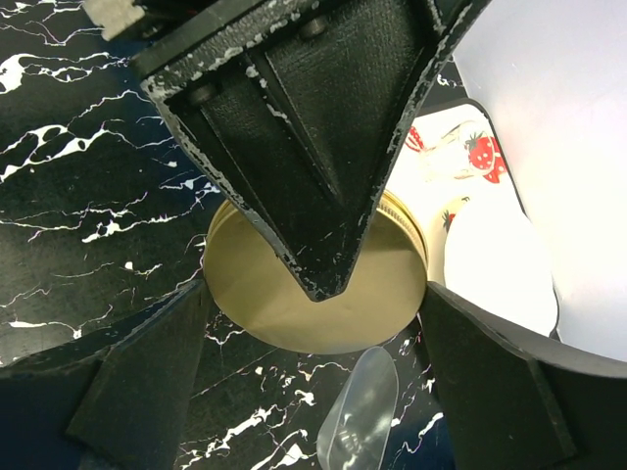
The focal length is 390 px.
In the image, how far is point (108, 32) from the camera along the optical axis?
0.221 ft

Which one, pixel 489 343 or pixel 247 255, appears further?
pixel 247 255

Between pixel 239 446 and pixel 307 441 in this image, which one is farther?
pixel 307 441

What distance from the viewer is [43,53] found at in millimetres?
283

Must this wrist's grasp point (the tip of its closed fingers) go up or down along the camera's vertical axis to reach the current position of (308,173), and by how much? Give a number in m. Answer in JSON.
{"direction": "up", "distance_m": 0.037}

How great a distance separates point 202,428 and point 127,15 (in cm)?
30.2

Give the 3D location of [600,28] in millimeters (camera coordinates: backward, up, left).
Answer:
(-423, 234, -315)

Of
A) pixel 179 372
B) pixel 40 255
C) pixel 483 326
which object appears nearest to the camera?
pixel 483 326

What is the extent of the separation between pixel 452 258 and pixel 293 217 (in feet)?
1.18

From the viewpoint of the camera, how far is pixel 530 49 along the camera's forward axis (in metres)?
0.48

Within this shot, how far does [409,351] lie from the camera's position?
0.42 metres

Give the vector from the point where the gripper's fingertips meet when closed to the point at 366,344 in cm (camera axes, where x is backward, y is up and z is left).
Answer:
(-0.3, -2.2, -2.1)

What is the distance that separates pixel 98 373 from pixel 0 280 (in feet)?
0.78

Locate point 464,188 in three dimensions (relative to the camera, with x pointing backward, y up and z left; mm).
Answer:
(-509, 67, -196)

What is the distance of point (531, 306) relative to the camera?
1.611ft

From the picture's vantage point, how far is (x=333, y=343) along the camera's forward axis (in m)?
0.15

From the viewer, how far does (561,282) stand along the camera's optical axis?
55.7cm

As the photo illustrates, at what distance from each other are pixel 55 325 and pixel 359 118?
0.872 feet

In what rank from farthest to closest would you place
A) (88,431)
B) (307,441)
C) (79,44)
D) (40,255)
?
(307,441), (79,44), (40,255), (88,431)

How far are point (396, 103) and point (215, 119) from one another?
0.04m

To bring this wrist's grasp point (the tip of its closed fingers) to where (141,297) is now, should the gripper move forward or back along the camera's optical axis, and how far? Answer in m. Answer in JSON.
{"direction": "forward", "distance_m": 0.141}

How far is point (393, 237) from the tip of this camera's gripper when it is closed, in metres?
0.04

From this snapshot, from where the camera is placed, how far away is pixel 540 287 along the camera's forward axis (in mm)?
500

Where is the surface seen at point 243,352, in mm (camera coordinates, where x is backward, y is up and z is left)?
(-324, -96, 62)

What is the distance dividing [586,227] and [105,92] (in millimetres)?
573

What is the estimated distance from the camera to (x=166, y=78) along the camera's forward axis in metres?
0.08
